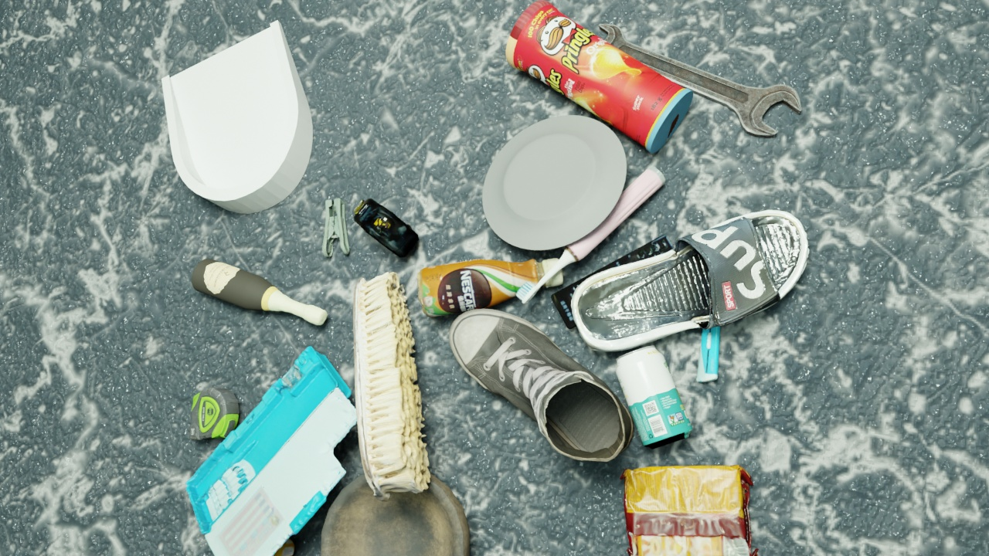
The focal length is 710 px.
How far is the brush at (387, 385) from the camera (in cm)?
77.8
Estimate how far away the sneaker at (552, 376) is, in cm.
75.2
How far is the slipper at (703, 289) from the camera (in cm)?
75.6
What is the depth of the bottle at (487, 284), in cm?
82.6
